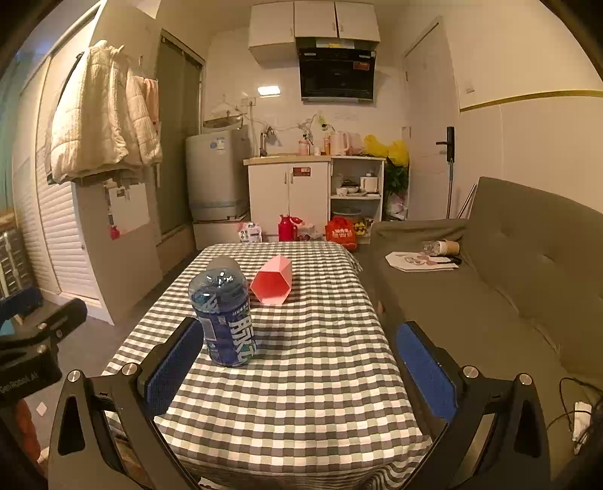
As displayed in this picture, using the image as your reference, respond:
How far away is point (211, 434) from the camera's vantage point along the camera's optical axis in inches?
6.40

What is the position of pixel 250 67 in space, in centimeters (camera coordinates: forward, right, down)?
(183.8, -54.1, -197.2)

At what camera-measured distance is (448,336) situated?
0.528 meters

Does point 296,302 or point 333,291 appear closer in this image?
point 296,302

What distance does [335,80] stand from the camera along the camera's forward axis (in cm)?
175.4

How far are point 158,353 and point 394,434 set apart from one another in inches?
8.48

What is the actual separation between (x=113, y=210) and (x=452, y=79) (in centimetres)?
226.2

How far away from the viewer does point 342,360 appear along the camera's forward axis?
0.862 feet

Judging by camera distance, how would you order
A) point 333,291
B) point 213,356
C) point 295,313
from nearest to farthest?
point 213,356 → point 295,313 → point 333,291

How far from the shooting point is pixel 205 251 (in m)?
0.619

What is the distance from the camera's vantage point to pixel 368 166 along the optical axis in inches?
80.18

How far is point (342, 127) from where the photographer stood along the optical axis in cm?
206.0

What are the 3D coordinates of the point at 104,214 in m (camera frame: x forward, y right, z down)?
(0.916, -1.073, -0.213)

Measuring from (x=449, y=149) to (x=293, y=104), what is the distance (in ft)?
5.094

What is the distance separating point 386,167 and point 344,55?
1.163m

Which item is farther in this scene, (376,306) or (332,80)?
(332,80)

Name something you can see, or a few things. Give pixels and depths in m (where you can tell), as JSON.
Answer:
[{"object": "pink hexagonal cup", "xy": [272, 280], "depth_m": 0.390}, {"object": "grey cup", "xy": [223, 263]}, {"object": "bottle", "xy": [224, 317], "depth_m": 0.227}, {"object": "grey sofa", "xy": [528, 271]}]

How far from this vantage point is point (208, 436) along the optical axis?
16.0 cm
